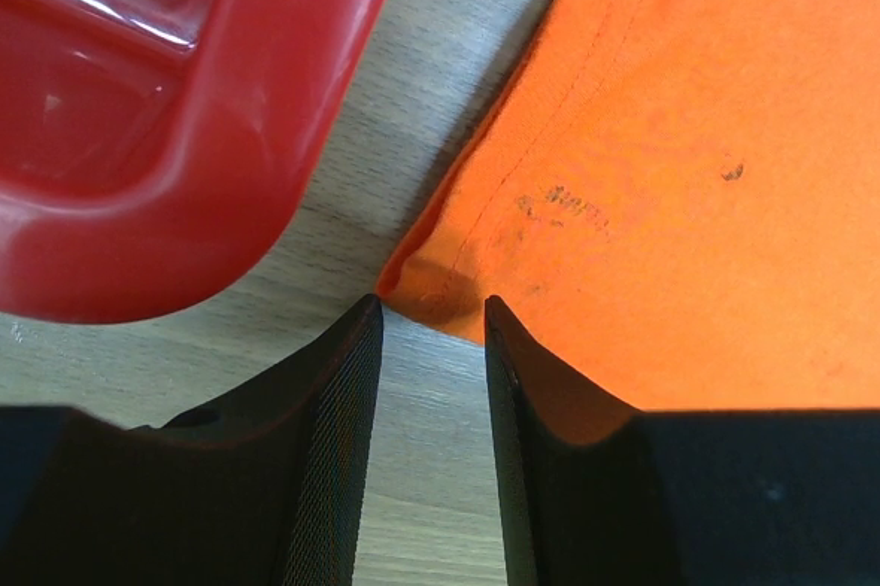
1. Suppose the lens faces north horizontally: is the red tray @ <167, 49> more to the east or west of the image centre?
West.
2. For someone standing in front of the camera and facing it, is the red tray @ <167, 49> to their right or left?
Right.
